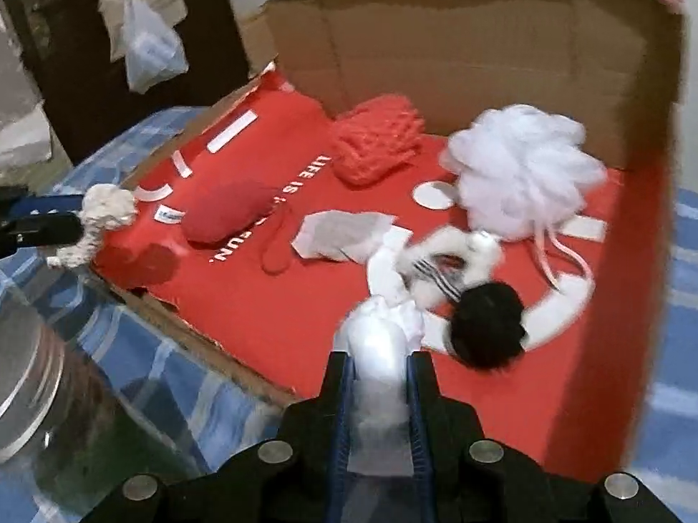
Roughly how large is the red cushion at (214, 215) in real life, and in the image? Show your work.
Physical span ~ 7.7 cm
Edge pixels: (181, 232), (272, 187)
Span in the image = sqrt((272 - 181)**2 + (232 - 187)**2) = 102 px
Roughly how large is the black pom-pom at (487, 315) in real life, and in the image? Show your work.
Physical span ~ 4.1 cm
Edge pixels: (487, 282), (487, 369)
Span in the image = 369 - 282 = 87 px
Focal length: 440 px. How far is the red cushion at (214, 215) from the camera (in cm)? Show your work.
Distance = focal length * physical span / span in the image = 440 * 7.7 / 102 = 33.2 cm
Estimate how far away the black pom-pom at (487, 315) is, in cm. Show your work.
Distance = focal length * physical span / span in the image = 440 * 4.1 / 87 = 20.7 cm
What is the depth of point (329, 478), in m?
0.07
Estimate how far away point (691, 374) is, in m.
0.18
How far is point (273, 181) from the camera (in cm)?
37.1
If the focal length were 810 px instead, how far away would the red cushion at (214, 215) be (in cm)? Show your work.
Distance = focal length * physical span / span in the image = 810 * 7.7 / 102 = 61.1 cm
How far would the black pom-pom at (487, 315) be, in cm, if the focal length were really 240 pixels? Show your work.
Distance = focal length * physical span / span in the image = 240 * 4.1 / 87 = 11.3 cm
